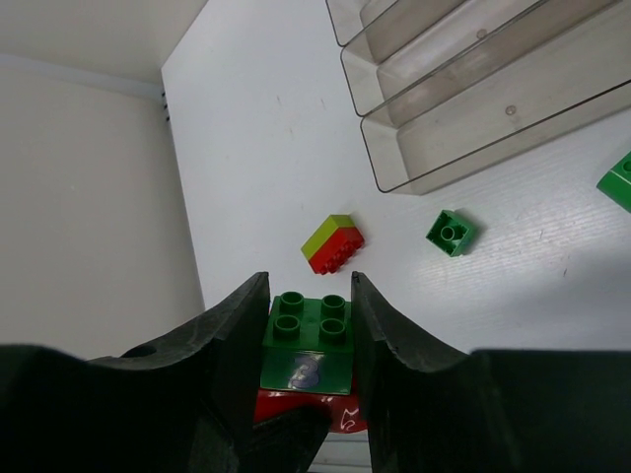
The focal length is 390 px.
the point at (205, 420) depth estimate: 72mm.
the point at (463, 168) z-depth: 341mm.
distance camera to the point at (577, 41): 299mm.
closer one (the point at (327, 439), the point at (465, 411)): The point at (465, 411).
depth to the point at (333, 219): 435mm.
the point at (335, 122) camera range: 470mm.
